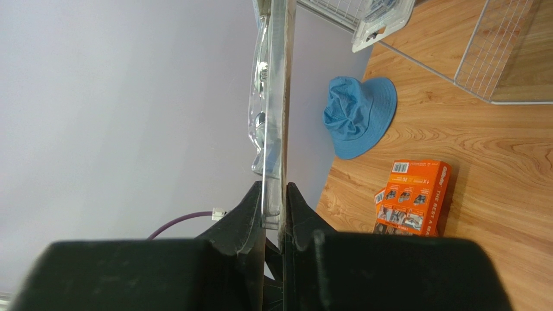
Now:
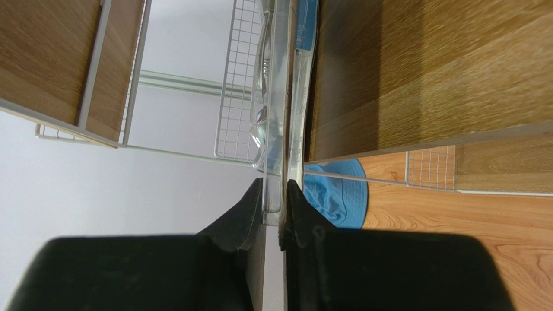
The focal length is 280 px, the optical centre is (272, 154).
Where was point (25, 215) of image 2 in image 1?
[67, 56]
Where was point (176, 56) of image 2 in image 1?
out of view
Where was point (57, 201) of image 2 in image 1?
[99, 51]
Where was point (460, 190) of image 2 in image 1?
[495, 101]
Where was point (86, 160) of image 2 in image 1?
[132, 18]
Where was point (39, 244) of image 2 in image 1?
[77, 87]
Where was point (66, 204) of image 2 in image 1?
[107, 56]
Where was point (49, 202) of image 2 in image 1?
[91, 50]
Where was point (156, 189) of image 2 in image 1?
[192, 66]
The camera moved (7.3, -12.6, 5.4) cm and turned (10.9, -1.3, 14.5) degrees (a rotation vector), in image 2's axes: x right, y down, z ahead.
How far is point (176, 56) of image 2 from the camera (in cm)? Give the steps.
Same point in image 1: out of view, so can't triangulate
Depth ≈ 71.5 cm
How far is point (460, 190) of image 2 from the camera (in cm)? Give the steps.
Same point in image 1: (495, 101)
Lens distortion: small
Corrected for the turn = (495, 101) rotated by (-10.9, 1.3, -14.5) degrees = (484, 100)
Parallax in y = 100 - 190 = -90 px
Pixels from centre = 100 - 154 = -54 px
Depth = (focal length * move down - pixels from centre * move ahead) / parallax = (280 * (-12.6) - (-54) * 5.4) / (-90) = (-3528 - (-291.6)) / (-90) = -3236.4 / (-90) = 36.0 cm
